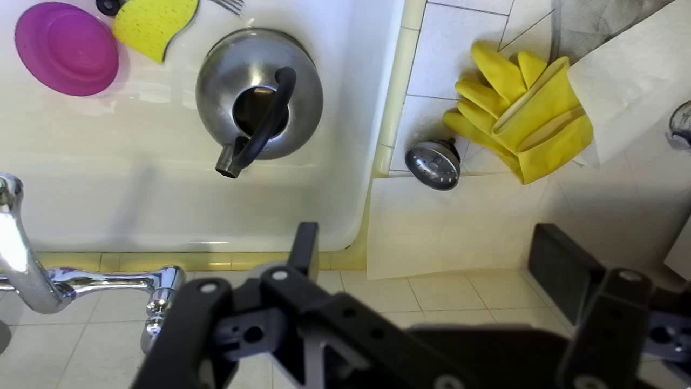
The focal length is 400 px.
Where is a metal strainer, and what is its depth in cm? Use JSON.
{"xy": [432, 167], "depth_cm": 54.0}
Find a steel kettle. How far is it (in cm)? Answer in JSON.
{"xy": [232, 76], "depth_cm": 53.8}
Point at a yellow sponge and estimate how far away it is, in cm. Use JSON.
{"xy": [157, 22], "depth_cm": 55.4}
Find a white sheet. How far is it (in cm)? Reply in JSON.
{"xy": [442, 233], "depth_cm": 63.9}
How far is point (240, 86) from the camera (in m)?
0.534
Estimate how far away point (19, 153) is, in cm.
62.0
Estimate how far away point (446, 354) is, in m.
0.086
